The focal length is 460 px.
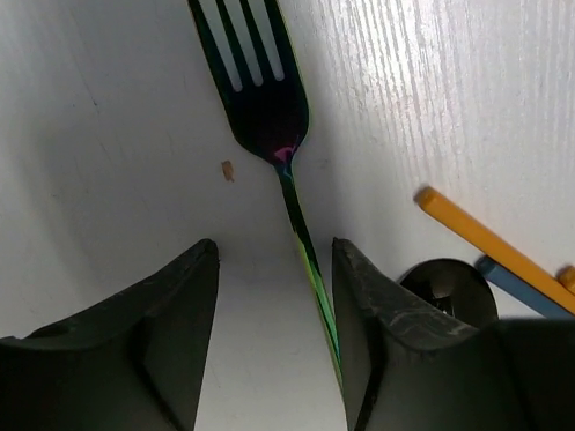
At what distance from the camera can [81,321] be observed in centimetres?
8.0

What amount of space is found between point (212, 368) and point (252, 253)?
0.054 m

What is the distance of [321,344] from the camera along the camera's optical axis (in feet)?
0.566

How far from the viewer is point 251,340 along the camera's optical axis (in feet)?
0.558

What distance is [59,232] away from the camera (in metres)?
0.146

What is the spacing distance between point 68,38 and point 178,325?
82mm

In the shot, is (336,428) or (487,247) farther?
(336,428)

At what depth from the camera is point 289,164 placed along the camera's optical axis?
0.135m

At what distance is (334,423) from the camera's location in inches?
7.60

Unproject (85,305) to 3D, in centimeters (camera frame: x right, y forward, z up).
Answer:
(-7.1, 16.0, -3.2)

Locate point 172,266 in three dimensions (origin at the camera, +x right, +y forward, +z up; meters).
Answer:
(-0.028, 0.114, -0.013)

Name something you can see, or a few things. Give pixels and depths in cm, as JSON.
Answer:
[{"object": "orange chopstick", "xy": [485, 244], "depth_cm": 14.9}, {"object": "rainbow fork", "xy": [264, 112], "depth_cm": 12.7}]

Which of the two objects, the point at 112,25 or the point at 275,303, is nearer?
the point at 112,25

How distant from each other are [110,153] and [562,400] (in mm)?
129

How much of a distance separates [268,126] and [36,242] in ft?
0.282

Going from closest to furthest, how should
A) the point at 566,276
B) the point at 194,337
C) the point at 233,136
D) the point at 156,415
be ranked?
the point at 156,415 < the point at 194,337 < the point at 233,136 < the point at 566,276

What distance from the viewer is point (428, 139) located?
13.5cm

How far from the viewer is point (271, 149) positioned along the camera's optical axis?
0.132 metres
